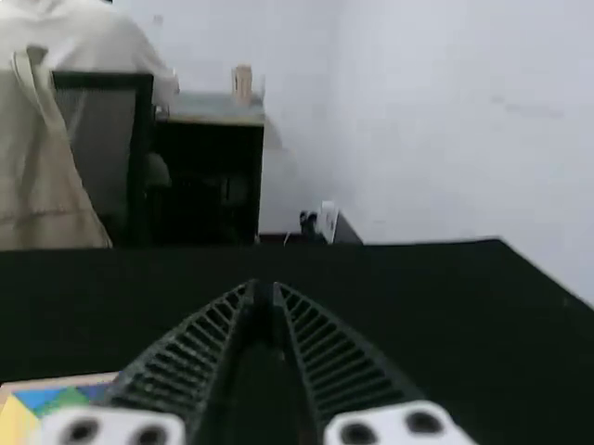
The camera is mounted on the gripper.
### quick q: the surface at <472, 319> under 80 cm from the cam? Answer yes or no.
yes

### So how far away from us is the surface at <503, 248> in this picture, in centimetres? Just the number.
61.0

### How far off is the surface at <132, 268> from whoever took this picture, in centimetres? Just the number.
54.1

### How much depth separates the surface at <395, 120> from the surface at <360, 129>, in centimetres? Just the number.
23.9

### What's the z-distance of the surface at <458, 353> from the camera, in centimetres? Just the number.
42.4

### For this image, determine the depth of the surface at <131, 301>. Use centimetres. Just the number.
48.2

